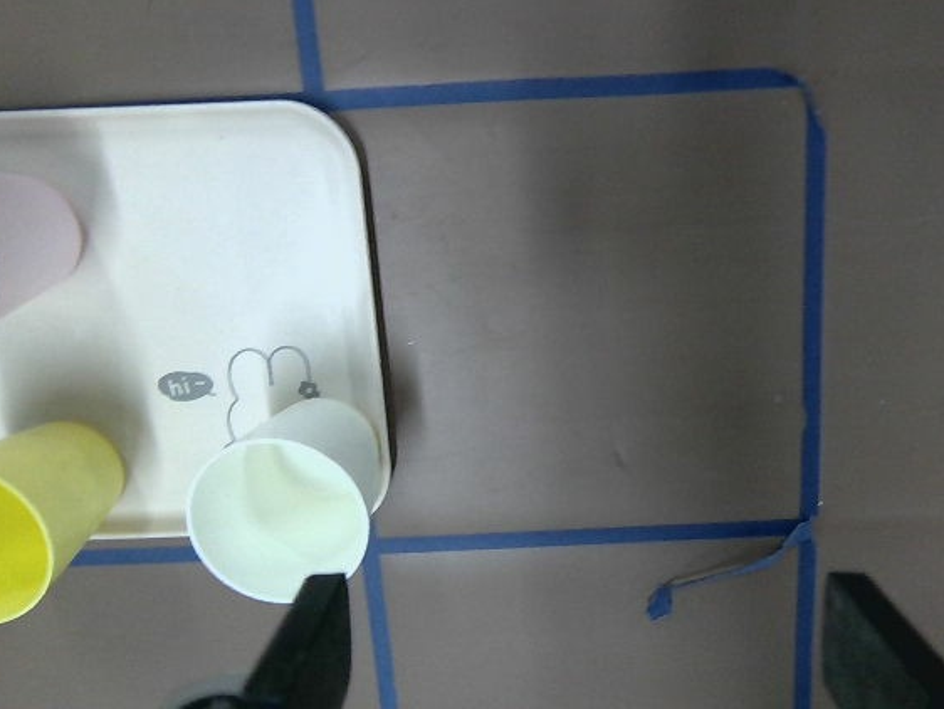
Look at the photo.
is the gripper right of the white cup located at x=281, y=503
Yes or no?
Yes
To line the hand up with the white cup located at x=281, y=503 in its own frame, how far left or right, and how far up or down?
0.144 m to the left, 0.069 m down
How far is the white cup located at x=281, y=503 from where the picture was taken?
Roughly 0.401 m
